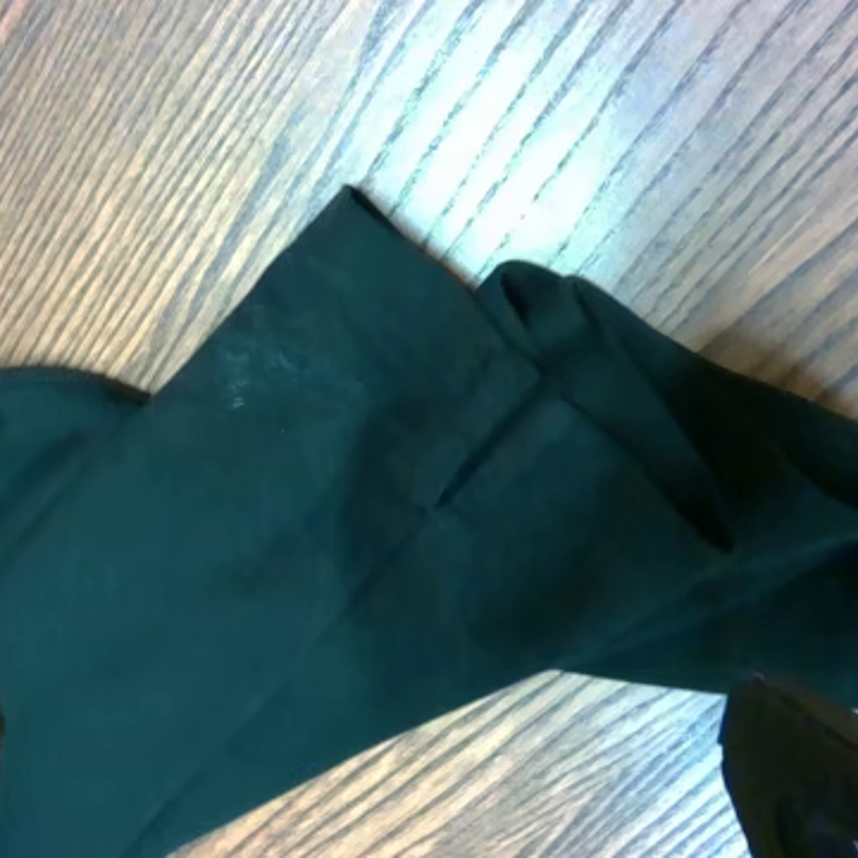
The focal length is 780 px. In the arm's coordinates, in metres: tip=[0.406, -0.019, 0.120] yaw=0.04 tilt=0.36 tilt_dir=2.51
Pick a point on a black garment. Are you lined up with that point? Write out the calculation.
Black garment: pixel (444, 492)
Going straight down, the gripper lands at: (490, 468)
Gap right in the picture: about -0.012 m
Gap up in the picture: about -0.008 m
Picture right, in the arm's axes = (cos(yaw), sin(yaw)) = (cos(0.04), sin(0.04)) = (0.999, 0.040)
Picture up, in the arm's axes = (-sin(yaw), cos(yaw)) = (-0.040, 0.999)
Move = gap right * picture right + gap up * picture up = -0.012 * (0.999, 0.040) + (-0.008) * (-0.040, 0.999) = (-0.012, -0.008) m
Goal = tip + move = (0.406, -0.019) + (-0.012, -0.008) = (0.394, -0.027) m
Length of the move = sqrt((-0.012)^2 + (-0.008)^2) = 0.014 m
Lined up (within 0.02 m)? 0.014 < 0.02, so yes
